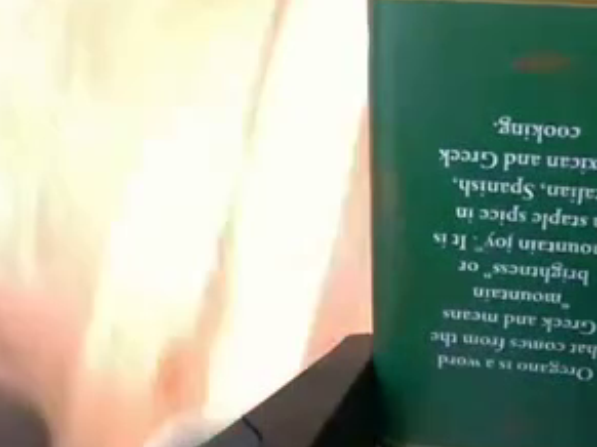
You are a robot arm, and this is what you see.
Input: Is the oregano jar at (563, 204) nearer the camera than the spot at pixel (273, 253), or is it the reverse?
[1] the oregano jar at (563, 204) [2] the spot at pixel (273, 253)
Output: 1
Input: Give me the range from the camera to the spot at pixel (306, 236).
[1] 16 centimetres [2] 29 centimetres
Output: 2
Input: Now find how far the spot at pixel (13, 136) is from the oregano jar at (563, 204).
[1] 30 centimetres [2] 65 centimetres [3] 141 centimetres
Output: 1
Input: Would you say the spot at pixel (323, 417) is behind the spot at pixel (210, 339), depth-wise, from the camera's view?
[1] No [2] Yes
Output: 1
